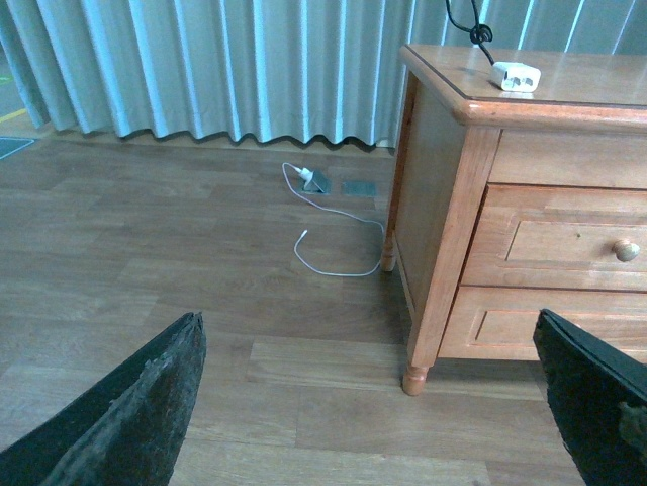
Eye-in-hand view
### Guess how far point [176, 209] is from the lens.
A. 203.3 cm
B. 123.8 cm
B. 123.8 cm

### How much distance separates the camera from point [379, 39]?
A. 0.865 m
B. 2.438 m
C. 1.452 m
C. 1.452 m

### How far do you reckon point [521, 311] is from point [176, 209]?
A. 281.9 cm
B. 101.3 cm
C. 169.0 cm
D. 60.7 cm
B. 101.3 cm

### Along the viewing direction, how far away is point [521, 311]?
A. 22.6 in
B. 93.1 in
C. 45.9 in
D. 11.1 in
A. 22.6 in

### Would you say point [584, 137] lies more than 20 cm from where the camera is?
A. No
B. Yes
B. Yes

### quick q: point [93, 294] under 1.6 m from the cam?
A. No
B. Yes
B. Yes

